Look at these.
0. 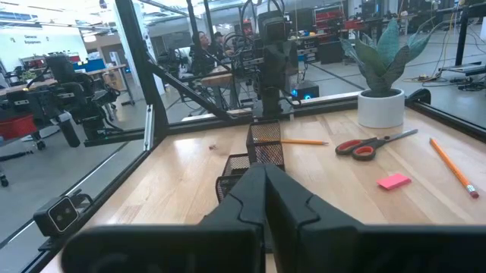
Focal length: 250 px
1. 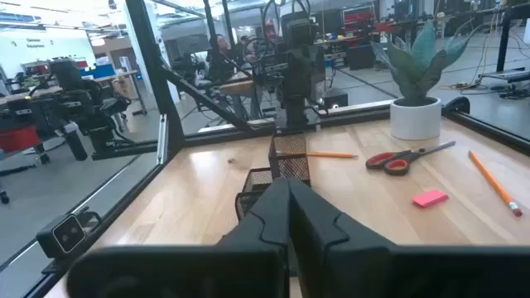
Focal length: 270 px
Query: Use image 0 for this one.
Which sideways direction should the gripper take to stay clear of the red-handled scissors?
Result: Left.
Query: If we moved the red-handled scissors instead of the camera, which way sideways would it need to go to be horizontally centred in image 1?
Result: Left.
